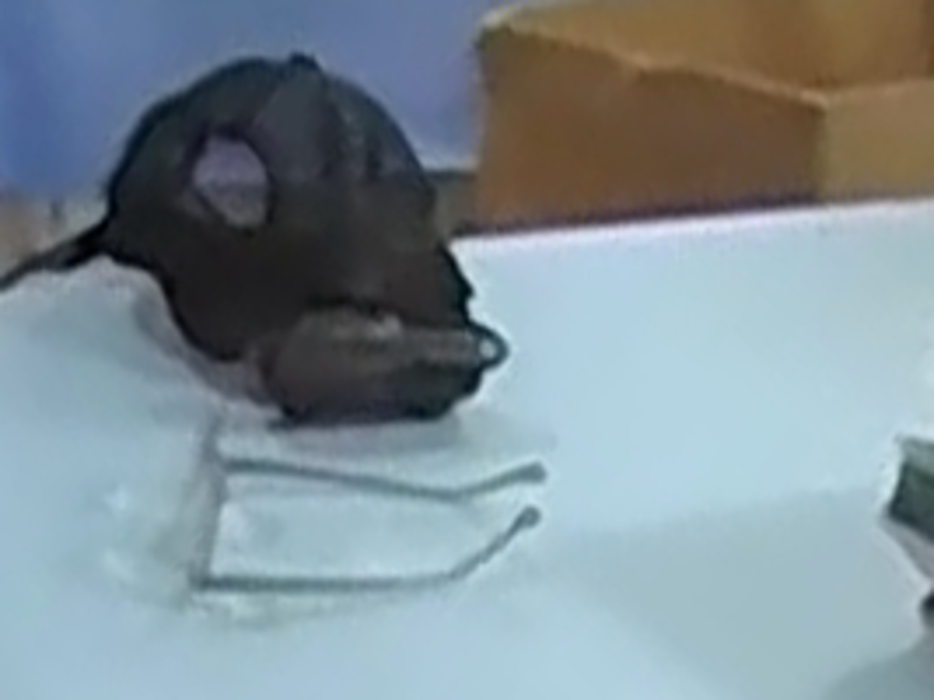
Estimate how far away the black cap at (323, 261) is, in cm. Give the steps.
Edges: (156, 102), (452, 409)
Actual size ≈ 20.6 cm
Apparent size = sqrt((452 - 156)^2 + (409 - 102)^2) = 426 px
Focal length ≈ 2760 px
Depth = focal length * actual size / apparent size = 2760 * 20.6 / 426 = 133.5 cm
